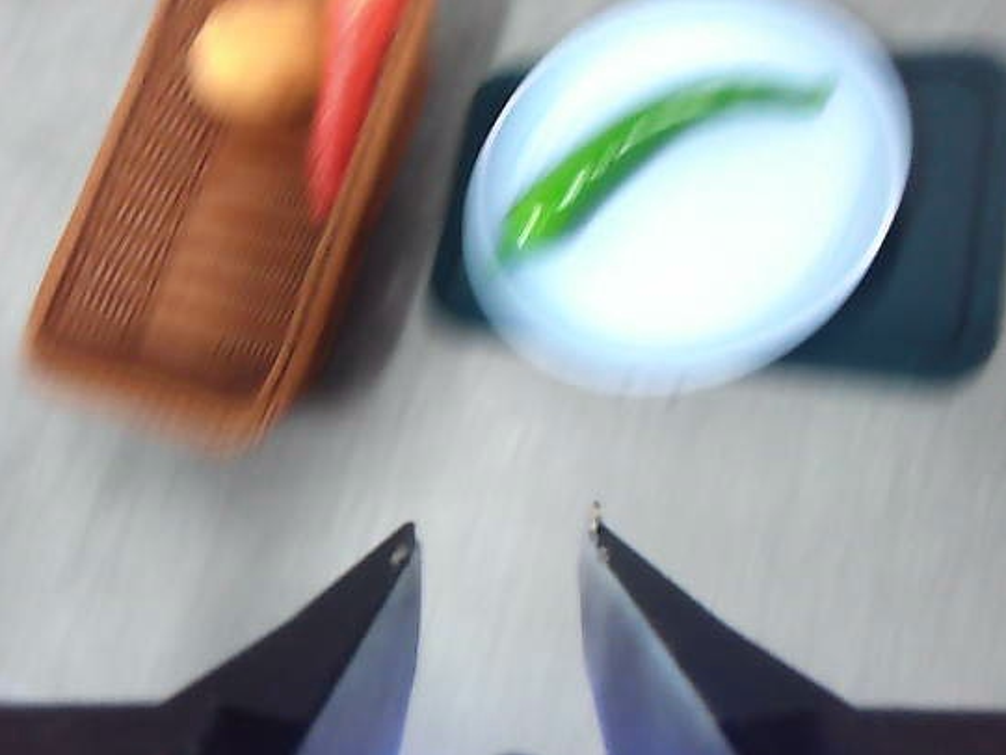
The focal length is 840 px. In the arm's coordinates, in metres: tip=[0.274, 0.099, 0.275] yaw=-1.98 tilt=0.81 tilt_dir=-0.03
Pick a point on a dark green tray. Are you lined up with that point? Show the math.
Dark green tray: pixel (923, 311)
Where the gripper would land if lowered vertically: (728, 664)
Gap right in the picture ≈ 0.094 m
Gap up in the picture ≈ 0.139 m
Picture right, in the arm's axes = (cos(yaw), sin(yaw)) = (cos(-1.98), sin(-1.98)) = (-0.398, -0.917)
Picture up, in the arm's axes = (-sin(yaw), cos(yaw)) = (0.917, -0.398)
Move = gap right × picture right + gap up × picture up = 0.094 × (-0.398, -0.917) + 0.139 × (0.917, -0.398) = (0.090, -0.142) m
Goal = tip + move = (0.274, 0.099) + (0.090, -0.142) = (0.364, -0.043) m
Distance to move = √(0.090² + (-0.142)²) = 0.168 m
Lined up (within 0.02 m)? 0.168 ≥ 0.02, so no
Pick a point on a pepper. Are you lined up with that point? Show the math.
Pepper: pixel (581, 181)
Where the gripper would land if lowered vertically: (728, 664)
Gap right in the picture ≈ -0.044 m
Gap up in the picture ≈ 0.216 m
Picture right, in the arm's axes = (cos(yaw), sin(yaw)) = (cos(-1.98), sin(-1.98)) = (-0.398, -0.917)
Picture up, in the arm's axes = (-sin(yaw), cos(yaw)) = (0.917, -0.398)
Move = gap right × picture right + gap up × picture up = -0.044 × (-0.398, -0.917) + 0.216 × (0.917, -0.398) = (0.216, -0.046) m
Goal = tip + move = (0.274, 0.099) + (0.216, -0.046) = (0.490, 0.053) m
Distance to move = √(0.216² + (-0.046)²) = 0.221 m
Lined up (within 0.02 m)? 0.221 ≥ 0.02, so no
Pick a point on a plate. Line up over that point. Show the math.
Plate: pixel (744, 231)
Where the gripper would land if lowered vertically: (728, 664)
Gap right in the picture ≈ 0.026 m
Gap up in the picture ≈ 0.189 m
Picture right, in the arm's axes = (cos(yaw), sin(yaw)) = (cos(-1.98), sin(-1.98)) = (-0.398, -0.917)
Picture up, in the arm's axes = (-sin(yaw), cos(yaw)) = (0.917, -0.398)
Move = gap right × picture right + gap up × picture up = 0.026 × (-0.398, -0.917) + 0.189 × (0.917, -0.398) = (0.163, -0.099) m
Goal = tip + move = (0.274, 0.099) + (0.163, -0.099) = (0.437, 0.000) m
Distance to move = √(0.163² + (-0.099)²) = 0.191 m
Lined up already (within 0.02 m)? 0.191 ≥ 0.02, so no
